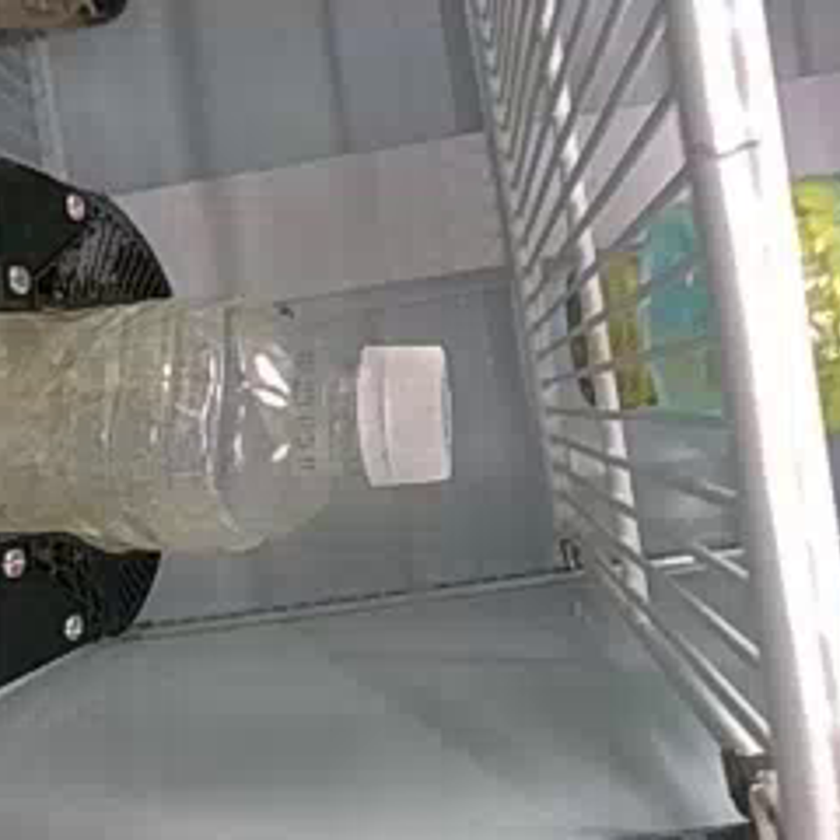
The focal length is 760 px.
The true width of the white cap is 1.9 centimeters.
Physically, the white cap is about 2.9 centimeters in length.
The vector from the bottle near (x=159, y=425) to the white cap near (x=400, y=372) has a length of 4.9 centimeters.
